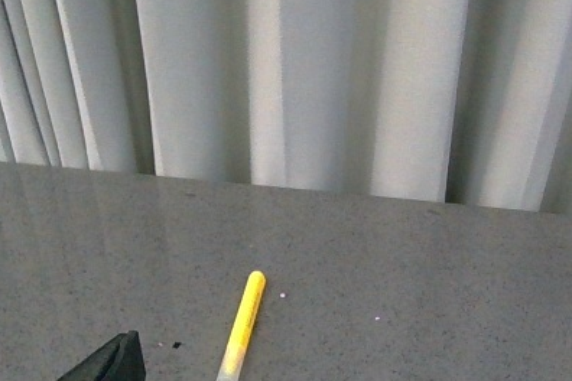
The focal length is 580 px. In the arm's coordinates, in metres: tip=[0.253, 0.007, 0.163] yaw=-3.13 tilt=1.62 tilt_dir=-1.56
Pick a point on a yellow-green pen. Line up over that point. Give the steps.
Yellow-green pen: pixel (233, 360)
Spot straight below the gripper: below the image
Error right in the image ≈ -0.065 m
Error up in the image ≈ 0.260 m
Image right, in the arm's axes = (cos(yaw), sin(yaw)) = (cos(-3.13), sin(-3.13)) = (-1.000, -0.012)
Image up, in the arm's axes = (-sin(yaw), cos(yaw)) = (0.012, -1.000)
Move = error right * image right + error up * image up = -0.065 * (-1.000, -0.012) + 0.260 * (0.012, -1.000) = (0.068, -0.259) m
Goal = tip + move = (0.253, 0.007) + (0.068, -0.259) = (0.321, -0.252) m
Distance to move = sqrt(0.068^2 + (-0.259)^2) = 0.268 m
Lined up already (within 0.02 m)? 0.268 >= 0.02, so no
